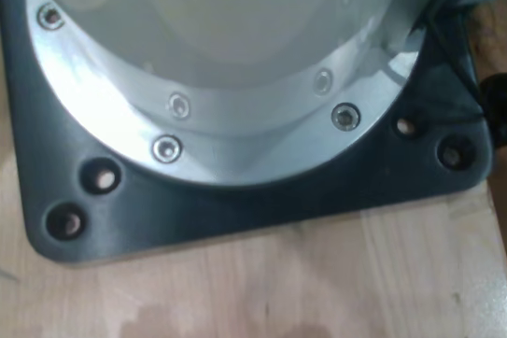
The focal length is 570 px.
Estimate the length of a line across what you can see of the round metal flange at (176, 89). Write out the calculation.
True size ≈ 9.8 cm
Endpoints: (44, 73), (382, 116)
Size in the image = √((382 - 44)² + (116 - 73)²) = 341 px
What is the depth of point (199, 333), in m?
0.176
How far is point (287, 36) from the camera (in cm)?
8.6
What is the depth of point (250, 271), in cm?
17.8
